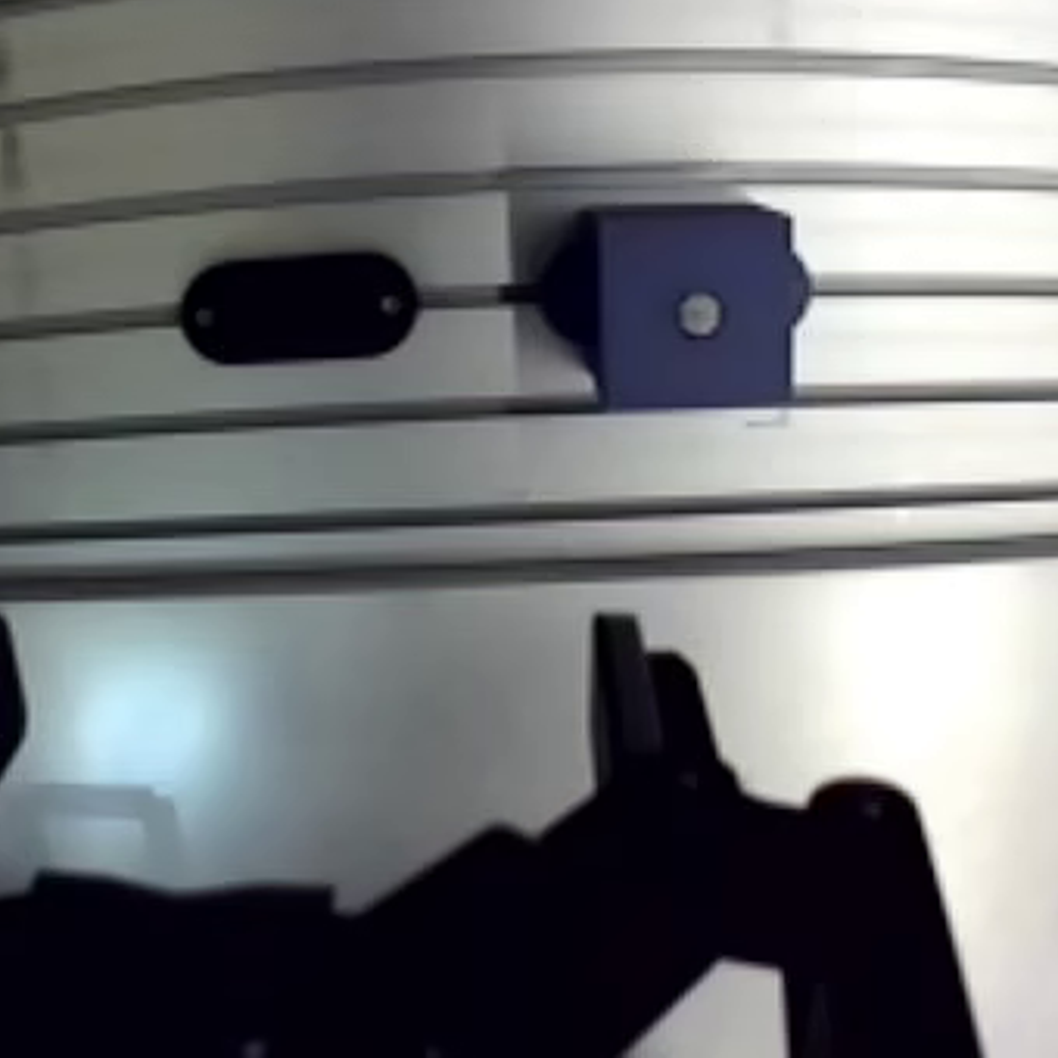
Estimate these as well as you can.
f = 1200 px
(1) Planning a pinch grasp: is the dark blue block narrower than the 54 mm finger gap?
Solution: no
